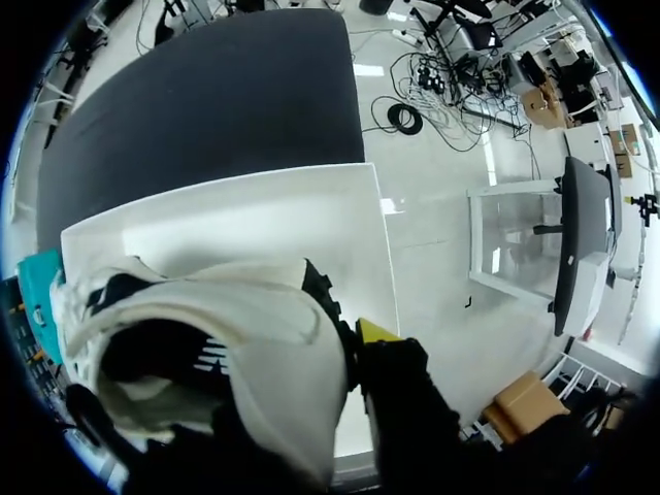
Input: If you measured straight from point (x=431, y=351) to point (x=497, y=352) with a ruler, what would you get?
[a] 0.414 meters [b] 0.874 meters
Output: [b]
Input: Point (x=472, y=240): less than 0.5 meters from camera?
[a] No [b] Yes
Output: [a]
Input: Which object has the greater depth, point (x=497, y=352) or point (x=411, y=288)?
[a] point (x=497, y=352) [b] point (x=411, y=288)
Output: [a]
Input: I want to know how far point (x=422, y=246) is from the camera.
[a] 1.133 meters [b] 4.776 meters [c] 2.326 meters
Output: [a]
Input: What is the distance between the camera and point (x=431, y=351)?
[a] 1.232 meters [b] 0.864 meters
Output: [a]
